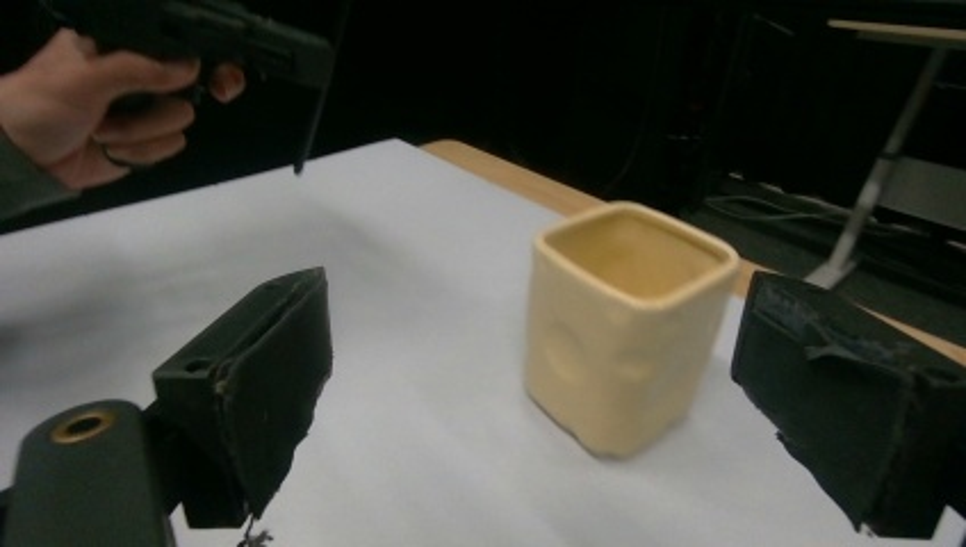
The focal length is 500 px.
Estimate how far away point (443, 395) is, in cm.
31.0
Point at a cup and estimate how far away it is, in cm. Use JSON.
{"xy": [632, 279], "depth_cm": 30.0}
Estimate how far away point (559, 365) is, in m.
0.26
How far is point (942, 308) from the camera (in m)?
1.40
